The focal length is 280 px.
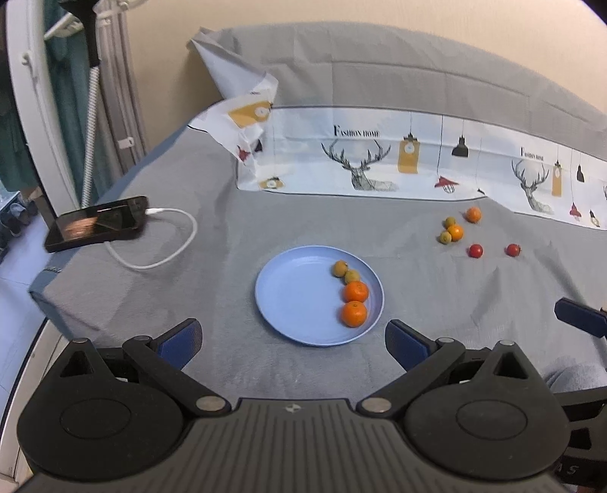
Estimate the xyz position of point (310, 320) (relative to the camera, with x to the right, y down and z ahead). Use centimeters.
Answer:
(2.1, 9.7, 40.0)

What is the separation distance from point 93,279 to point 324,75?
26.58 inches

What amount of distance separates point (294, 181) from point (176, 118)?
562 millimetres

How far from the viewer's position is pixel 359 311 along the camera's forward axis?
38.3cm

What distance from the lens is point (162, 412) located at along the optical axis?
0.173ft

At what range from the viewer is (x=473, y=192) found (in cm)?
63.9

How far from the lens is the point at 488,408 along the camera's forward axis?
0.163ft

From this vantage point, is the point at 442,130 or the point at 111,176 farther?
the point at 111,176

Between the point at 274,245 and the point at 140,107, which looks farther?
the point at 140,107

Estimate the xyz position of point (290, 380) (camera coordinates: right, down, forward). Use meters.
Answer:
(-0.007, 0.162, 0.336)

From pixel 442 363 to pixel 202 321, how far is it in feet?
1.150

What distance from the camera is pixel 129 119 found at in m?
0.793

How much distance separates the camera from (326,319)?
0.401 m

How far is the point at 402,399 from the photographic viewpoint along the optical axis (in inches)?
2.39

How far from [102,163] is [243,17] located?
2.100 ft

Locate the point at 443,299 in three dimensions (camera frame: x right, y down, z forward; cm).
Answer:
(25.0, 7.7, 42.8)

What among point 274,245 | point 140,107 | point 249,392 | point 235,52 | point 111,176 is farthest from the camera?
point 140,107

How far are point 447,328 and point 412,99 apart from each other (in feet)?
1.915

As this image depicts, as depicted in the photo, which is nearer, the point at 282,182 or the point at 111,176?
the point at 282,182

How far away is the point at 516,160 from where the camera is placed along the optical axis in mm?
644

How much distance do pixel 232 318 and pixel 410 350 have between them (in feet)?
1.083

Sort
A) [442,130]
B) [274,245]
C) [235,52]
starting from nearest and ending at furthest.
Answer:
[274,245] < [235,52] < [442,130]

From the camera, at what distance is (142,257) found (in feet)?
0.970
